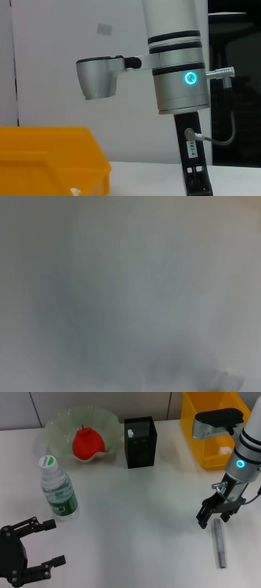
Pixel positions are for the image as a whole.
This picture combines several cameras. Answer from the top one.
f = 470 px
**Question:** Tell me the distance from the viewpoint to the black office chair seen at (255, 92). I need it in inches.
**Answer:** approximately 75.3 inches

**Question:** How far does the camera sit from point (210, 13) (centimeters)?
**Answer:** approximately 198.4 centimeters

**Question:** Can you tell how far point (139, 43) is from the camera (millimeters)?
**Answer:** approximately 924 millimeters

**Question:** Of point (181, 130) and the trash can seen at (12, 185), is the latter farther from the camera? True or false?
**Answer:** true

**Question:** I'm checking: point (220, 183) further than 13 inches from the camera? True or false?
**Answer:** true

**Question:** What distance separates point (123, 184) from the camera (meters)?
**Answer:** approximately 0.810 meters

